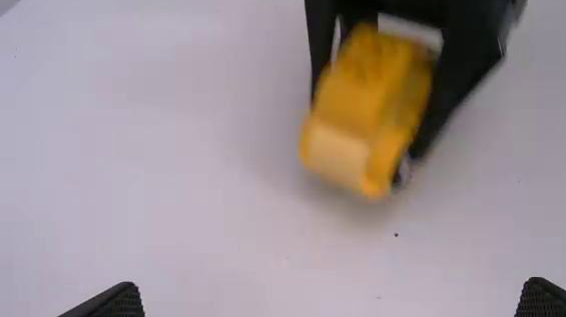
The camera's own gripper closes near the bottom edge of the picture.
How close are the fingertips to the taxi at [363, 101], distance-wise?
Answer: About 111 mm.
